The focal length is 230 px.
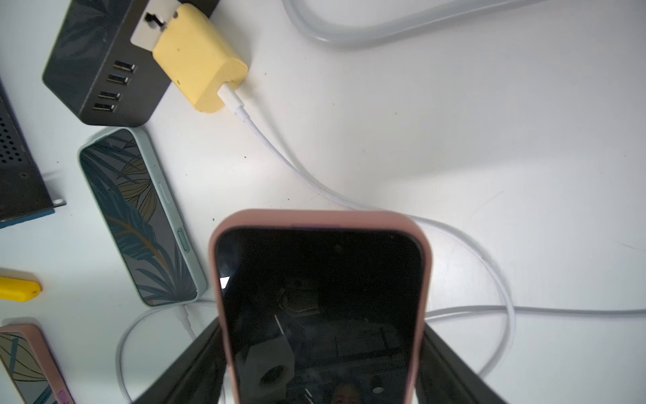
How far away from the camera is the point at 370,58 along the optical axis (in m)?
0.145

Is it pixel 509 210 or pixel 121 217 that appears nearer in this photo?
pixel 509 210

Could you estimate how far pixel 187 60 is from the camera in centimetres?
14.1

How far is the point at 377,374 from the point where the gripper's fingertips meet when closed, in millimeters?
26

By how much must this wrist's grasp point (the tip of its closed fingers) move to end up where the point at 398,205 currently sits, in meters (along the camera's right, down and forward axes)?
(0.056, -0.046, 0.065)

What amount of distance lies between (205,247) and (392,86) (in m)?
0.192

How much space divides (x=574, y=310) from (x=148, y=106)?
1.092 ft

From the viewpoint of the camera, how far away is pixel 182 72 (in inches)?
5.63

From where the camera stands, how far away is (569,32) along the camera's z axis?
123 millimetres

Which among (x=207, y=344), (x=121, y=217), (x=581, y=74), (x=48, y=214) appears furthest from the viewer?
(x=48, y=214)

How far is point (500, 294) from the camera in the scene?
159 millimetres

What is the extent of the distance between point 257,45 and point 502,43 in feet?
0.496

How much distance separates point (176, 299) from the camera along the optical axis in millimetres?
209

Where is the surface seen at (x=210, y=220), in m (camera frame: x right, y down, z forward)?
(-0.092, 0.017, 0.195)

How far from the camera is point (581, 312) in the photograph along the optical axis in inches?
5.92

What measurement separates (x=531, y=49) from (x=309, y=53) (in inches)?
5.09

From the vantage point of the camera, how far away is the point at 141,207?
193 millimetres

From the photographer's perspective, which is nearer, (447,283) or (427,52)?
(427,52)

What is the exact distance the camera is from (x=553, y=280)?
0.150 m

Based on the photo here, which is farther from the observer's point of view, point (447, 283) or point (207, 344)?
point (447, 283)

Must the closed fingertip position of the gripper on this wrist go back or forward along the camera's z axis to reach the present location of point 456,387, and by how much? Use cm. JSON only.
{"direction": "back", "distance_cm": 3.7}

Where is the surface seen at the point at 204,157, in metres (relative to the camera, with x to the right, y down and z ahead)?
(-0.091, -0.031, 0.183)

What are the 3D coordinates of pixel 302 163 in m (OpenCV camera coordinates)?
(-0.012, -0.025, 0.168)

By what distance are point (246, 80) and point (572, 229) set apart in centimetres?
23.4

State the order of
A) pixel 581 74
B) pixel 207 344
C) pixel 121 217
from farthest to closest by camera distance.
1. pixel 121 217
2. pixel 581 74
3. pixel 207 344

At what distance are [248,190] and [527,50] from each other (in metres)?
0.196

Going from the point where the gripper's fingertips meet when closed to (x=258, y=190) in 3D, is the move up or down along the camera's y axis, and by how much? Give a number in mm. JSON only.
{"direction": "up", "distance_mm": 57}
